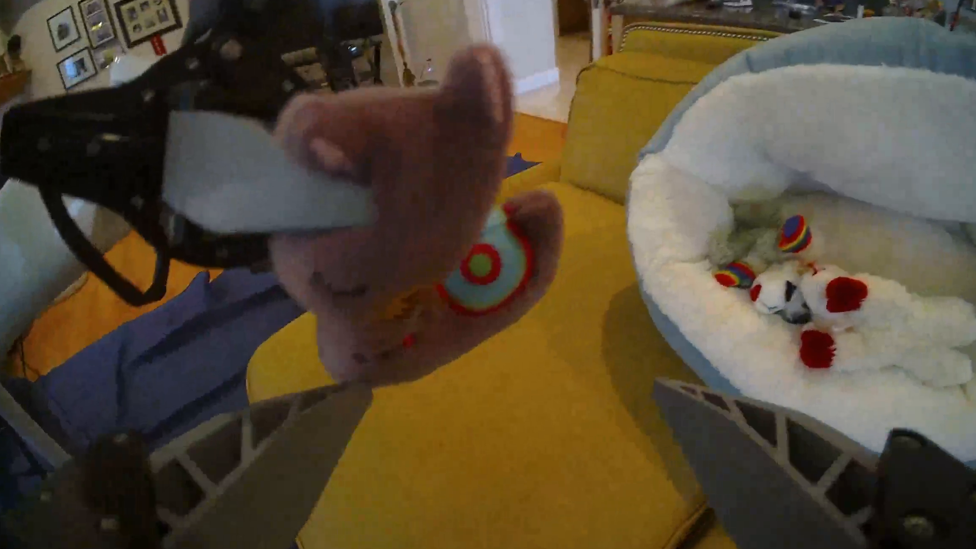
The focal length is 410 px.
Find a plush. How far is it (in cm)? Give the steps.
Pixel: (405, 293)
Edges: (274, 268), (500, 183)
Size in the image = √((500 − 274)² + (268 − 183)²) = 241 px
Actual size ≈ 4.7 cm
Depth = focal length × actual size / size in the image = 410 × 4.7 / 241 = 8.0 cm
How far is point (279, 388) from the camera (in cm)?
53.8
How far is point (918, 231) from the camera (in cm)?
37.8
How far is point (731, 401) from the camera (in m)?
0.09
